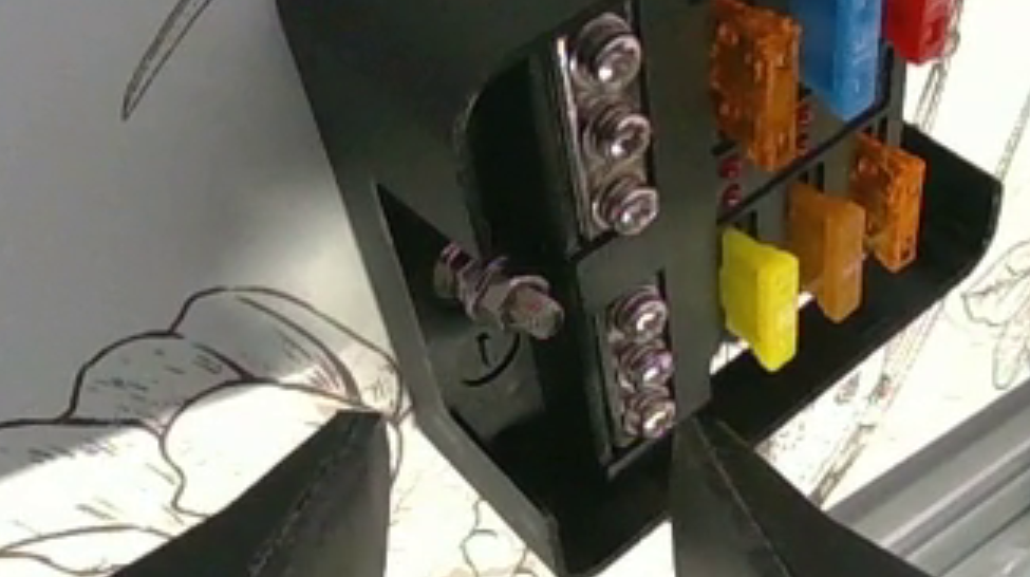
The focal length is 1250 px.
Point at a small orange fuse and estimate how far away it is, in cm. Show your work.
Location: (752, 77)
Opposite edges: (754, 7), (754, 163)
Span in the image = 163 - 7 = 156 px
True span ~ 1.8 cm
Depth = focal length * true span / span in the image = 1250 * 1.8 / 156 = 14.4 cm
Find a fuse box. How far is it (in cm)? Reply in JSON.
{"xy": [606, 55], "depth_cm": 11.9}
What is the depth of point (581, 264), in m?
0.135
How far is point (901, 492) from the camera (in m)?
0.331
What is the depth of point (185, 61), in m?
0.124
